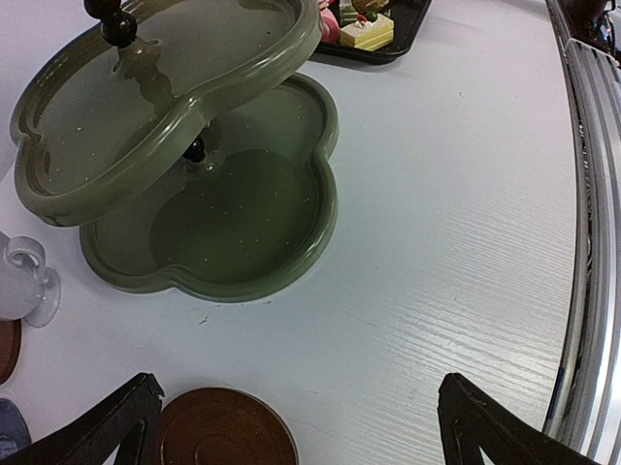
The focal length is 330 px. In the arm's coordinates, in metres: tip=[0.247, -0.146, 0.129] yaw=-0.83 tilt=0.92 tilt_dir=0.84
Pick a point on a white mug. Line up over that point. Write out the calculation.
White mug: pixel (29, 285)
Where the gripper would land: (324, 389)
Gap right in the picture ≈ -0.252 m
Gap up in the picture ≈ 0.057 m
Picture right, in the arm's axes = (cos(yaw), sin(yaw)) = (cos(-0.83), sin(-0.83)) = (0.675, -0.738)
Picture up, in the arm's axes = (-sin(yaw), cos(yaw)) = (0.738, 0.675)
Move = gap right × picture right + gap up × picture up = -0.252 × (0.675, -0.738) + 0.057 × (0.738, 0.675) = (-0.128, 0.224) m
Target = tip + move = (0.247, -0.146) + (-0.128, 0.224) = (0.119, 0.078) m
Distance to move = √((-0.128)² + 0.224²) = 0.258 m
Lined up to begin with (within 0.02 m)? 0.258 ≥ 0.02, so no
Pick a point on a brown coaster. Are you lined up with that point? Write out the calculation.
Brown coaster: pixel (223, 426)
Where the gripper would land: (324, 389)
Gap right in the picture ≈ -0.069 m
Gap up in the picture ≈ -0.031 m
Picture right, in the arm's axes = (cos(yaw), sin(yaw)) = (cos(-0.83), sin(-0.83)) = (0.675, -0.738)
Picture up, in the arm's axes = (-sin(yaw), cos(yaw)) = (0.738, 0.675)
Move = gap right × picture right + gap up × picture up = -0.069 × (0.675, -0.738) + (-0.031) × (0.738, 0.675) = (-0.069, 0.030) m
Target = tip + move = (0.247, -0.146) + (-0.069, 0.030) = (0.178, -0.116) m
Distance to move = √((-0.069)² + 0.030²) = 0.075 m
Lined up (within 0.02 m)? 0.075 ≥ 0.02, so no
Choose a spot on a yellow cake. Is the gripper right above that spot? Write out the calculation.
Yellow cake: pixel (367, 36)
Where the gripper would land: (324, 389)
Gap right in the picture ≈ 0.064 m
Gap up in the picture ≈ 0.350 m
Picture right, in the arm's axes = (cos(yaw), sin(yaw)) = (cos(-0.83), sin(-0.83)) = (0.675, -0.738)
Picture up, in the arm's axes = (-sin(yaw), cos(yaw)) = (0.738, 0.675)
Move = gap right × picture right + gap up × picture up = 0.064 × (0.675, -0.738) + 0.350 × (0.738, 0.675) = (0.301, 0.189) m
Target = tip + move = (0.247, -0.146) + (0.301, 0.189) = (0.548, 0.043) m
Distance to move = √(0.301² + 0.189²) = 0.355 m
Lined up (within 0.02 m)? 0.355 ≥ 0.02, so no
